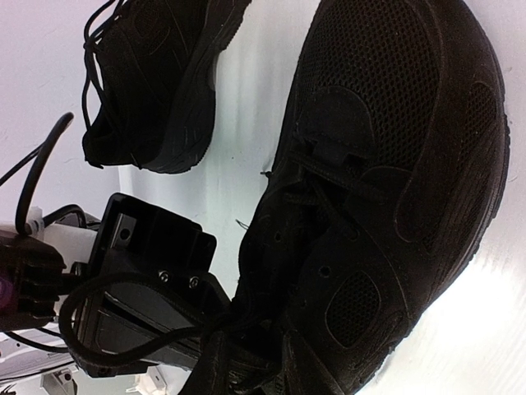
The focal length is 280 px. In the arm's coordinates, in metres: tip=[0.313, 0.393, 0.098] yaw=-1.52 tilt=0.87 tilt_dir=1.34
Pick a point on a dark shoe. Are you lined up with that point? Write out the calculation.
Dark shoe: pixel (379, 205)
Where the gripper would land if lowered straight down: (281, 328)
Error right in the image ~ 0.023 m
Error up in the image ~ 0.050 m
Image right, in the arm's axes = (cos(yaw), sin(yaw)) = (cos(-1.52), sin(-1.52)) = (0.051, -0.999)
Image up, in the arm's axes = (-sin(yaw), cos(yaw)) = (0.999, 0.051)
Move = error right * image right + error up * image up = 0.023 * (0.051, -0.999) + 0.050 * (0.999, 0.051) = (0.051, -0.020) m
New position = tip + move = (0.313, 0.393) + (0.051, -0.020) = (0.364, 0.373) m
Distance to move = sqrt(0.051**2 + (-0.020)**2) = 0.055 m
Lined up (within 0.02 m)? 0.055 >= 0.02, so no
